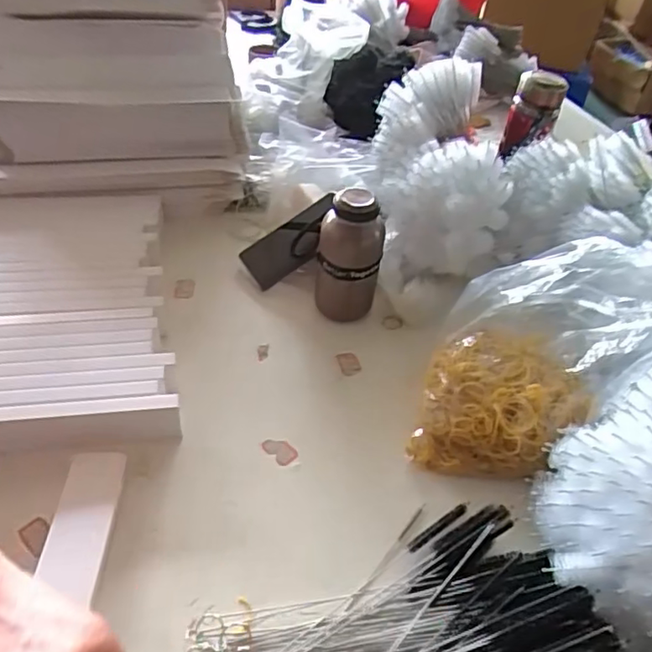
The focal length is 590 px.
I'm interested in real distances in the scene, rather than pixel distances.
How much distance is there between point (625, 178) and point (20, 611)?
88.0 centimetres

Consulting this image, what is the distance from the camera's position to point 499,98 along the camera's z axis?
118.2 centimetres

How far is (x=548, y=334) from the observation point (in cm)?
62.9

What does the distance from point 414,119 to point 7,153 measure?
556 millimetres

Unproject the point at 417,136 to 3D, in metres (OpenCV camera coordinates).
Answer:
(0.118, -0.244, 0.764)

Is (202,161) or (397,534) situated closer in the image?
(397,534)

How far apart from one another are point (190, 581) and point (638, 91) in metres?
2.52

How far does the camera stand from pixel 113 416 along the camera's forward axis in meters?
0.57

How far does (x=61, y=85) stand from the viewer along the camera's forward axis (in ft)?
2.79

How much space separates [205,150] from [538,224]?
47.4 centimetres

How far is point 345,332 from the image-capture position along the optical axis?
2.428 ft

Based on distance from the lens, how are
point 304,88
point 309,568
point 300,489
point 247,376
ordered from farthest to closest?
point 304,88 > point 247,376 > point 300,489 > point 309,568

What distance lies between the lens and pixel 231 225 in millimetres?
876

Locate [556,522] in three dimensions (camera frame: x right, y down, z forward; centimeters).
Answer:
(19.2, 16.3, 50.1)

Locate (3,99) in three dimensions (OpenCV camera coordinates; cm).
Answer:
(-43.0, -30.2, 78.0)

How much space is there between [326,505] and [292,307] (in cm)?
28.1

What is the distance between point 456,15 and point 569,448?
1030 millimetres

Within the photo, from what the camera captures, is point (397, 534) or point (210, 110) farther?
point (210, 110)

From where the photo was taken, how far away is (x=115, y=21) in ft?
2.83

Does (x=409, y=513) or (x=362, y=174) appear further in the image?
(x=362, y=174)

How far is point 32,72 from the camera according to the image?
0.85 m

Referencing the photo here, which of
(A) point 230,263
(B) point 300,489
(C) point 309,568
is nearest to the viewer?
(C) point 309,568

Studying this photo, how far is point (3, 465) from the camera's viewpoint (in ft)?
1.86
